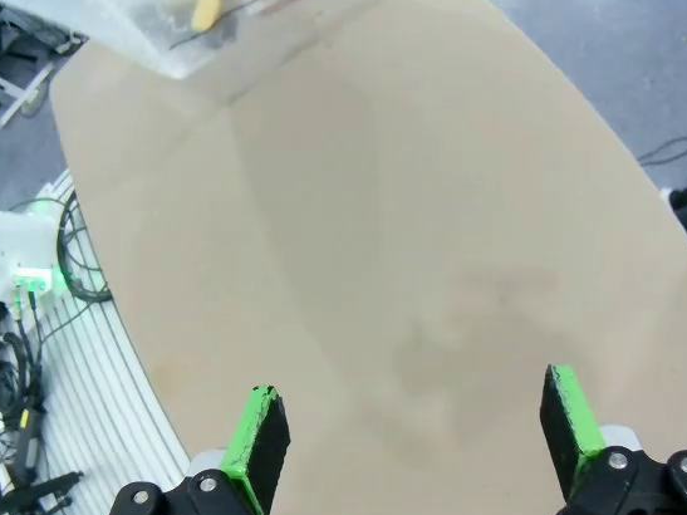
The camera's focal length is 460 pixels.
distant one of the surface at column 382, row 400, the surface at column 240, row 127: The surface at column 240, row 127
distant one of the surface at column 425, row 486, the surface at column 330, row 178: The surface at column 330, row 178
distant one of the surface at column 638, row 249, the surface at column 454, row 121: The surface at column 454, row 121
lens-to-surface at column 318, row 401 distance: 42.9cm
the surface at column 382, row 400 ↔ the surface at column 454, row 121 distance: 29.0cm
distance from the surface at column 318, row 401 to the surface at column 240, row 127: 31.9cm
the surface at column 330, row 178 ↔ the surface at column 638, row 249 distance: 31.7cm
